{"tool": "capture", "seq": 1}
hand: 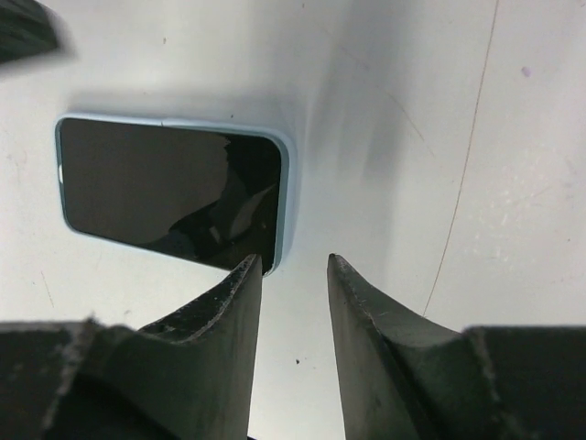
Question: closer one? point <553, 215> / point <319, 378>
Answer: point <553, 215>

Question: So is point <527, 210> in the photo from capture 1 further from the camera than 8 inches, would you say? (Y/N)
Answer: N

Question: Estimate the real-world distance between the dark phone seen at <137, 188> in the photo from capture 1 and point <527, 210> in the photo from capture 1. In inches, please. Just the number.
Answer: 7.8

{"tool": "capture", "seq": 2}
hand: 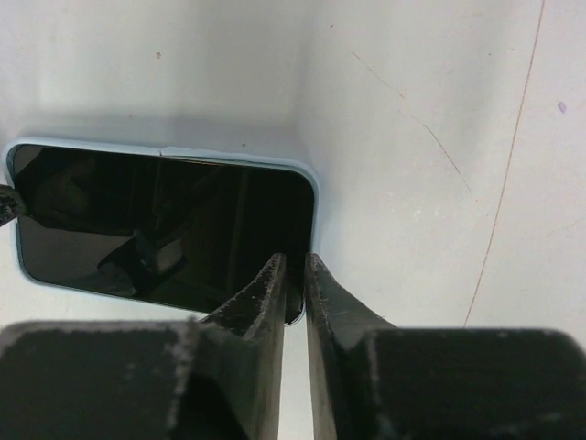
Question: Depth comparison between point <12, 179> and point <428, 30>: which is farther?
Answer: point <12, 179>

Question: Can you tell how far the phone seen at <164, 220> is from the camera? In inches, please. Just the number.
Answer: 6.5

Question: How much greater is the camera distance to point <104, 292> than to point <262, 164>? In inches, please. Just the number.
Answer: 1.1

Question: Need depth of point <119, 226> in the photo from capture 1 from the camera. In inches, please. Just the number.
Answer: 8.5

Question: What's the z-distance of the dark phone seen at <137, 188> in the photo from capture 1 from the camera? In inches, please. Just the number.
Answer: 8.1

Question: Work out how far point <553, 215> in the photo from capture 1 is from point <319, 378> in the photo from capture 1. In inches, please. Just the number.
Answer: 5.8

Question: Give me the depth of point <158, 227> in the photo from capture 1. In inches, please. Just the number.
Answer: 8.2

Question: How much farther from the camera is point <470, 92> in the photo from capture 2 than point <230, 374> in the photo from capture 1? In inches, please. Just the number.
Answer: 2.7

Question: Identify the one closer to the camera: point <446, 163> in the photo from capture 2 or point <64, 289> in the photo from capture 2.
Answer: point <446, 163> in the photo from capture 2

